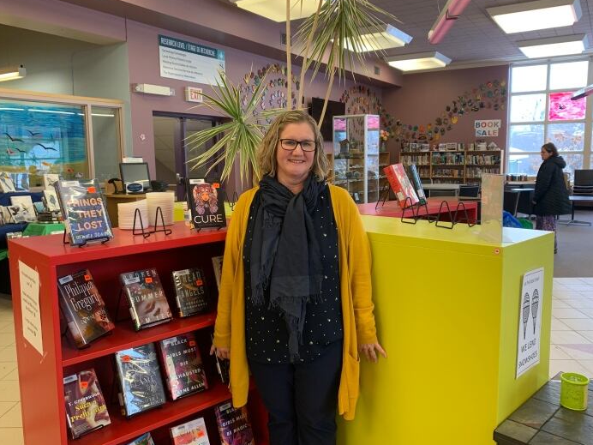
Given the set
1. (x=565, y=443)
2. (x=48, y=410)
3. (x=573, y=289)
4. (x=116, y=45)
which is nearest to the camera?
(x=565, y=443)

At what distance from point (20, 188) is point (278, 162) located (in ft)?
16.9

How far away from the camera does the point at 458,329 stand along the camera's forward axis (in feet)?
5.18

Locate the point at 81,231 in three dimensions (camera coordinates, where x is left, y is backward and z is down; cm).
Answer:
(73, -163, 3)

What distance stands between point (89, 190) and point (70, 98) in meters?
5.20

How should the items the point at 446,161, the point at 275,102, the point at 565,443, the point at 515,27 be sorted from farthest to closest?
the point at 446,161, the point at 275,102, the point at 515,27, the point at 565,443

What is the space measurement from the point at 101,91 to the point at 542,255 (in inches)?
255

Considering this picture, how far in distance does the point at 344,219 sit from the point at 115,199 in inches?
187

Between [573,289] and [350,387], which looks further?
[573,289]

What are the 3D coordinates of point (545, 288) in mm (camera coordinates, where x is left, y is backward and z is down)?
(-901, -1734, 239)

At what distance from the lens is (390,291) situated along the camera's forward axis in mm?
1779

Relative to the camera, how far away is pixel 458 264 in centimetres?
156

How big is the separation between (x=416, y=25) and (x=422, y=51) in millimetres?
1903

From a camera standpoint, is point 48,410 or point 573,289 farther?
point 573,289

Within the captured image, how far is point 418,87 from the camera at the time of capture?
12618 mm

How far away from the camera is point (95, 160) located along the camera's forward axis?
6.74m

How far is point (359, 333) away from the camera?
1787 millimetres

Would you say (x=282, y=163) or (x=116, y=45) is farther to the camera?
(x=116, y=45)

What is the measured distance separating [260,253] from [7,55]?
8529 mm

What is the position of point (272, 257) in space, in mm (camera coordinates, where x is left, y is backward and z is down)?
(82, -1670, 122)

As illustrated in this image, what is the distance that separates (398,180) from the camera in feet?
7.85

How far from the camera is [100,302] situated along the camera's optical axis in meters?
1.77

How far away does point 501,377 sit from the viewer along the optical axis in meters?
1.51
